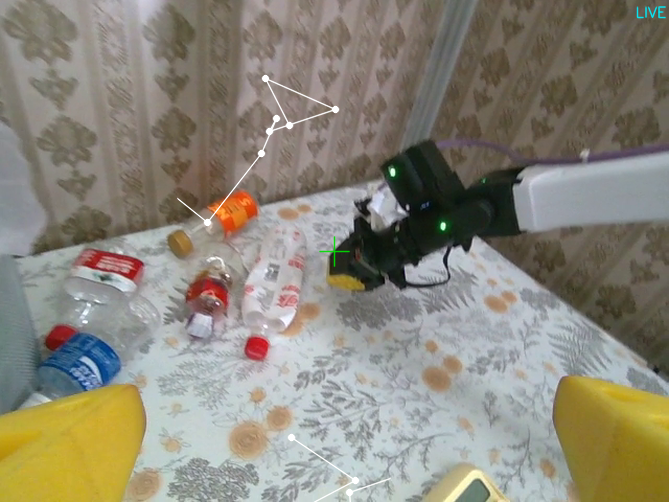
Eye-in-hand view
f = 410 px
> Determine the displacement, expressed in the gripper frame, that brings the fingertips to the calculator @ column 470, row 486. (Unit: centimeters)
13.8 to the right, 34.0 down, 20.8 forward
